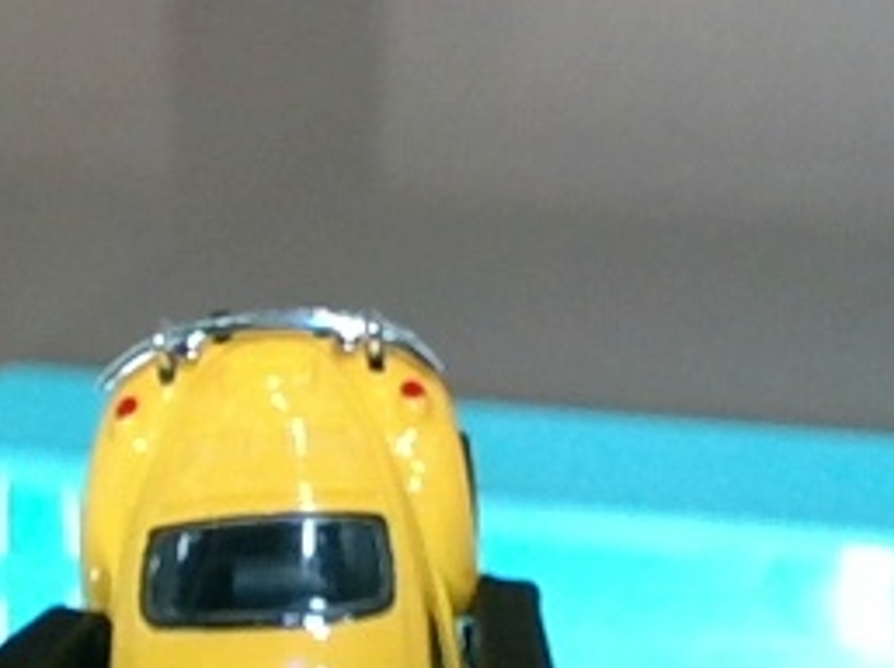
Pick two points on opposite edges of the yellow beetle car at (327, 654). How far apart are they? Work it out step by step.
Physical span ≈ 3.8 cm
Opposite edges: (114, 664), (465, 648)
Span in pixels = √((465 − 114)² + (664 − 648)²) = 351 px
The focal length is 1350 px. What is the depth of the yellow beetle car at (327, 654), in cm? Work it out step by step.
Distance = focal length × physical span / span in pixels = 1350 × 3.8 / 351 = 14.6 cm
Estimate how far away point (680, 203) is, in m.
0.31
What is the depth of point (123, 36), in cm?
33.1
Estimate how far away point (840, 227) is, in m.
0.31
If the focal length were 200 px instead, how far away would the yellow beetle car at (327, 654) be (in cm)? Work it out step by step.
Distance = focal length × physical span / span in pixels = 200 × 3.8 / 351 = 2.2 cm
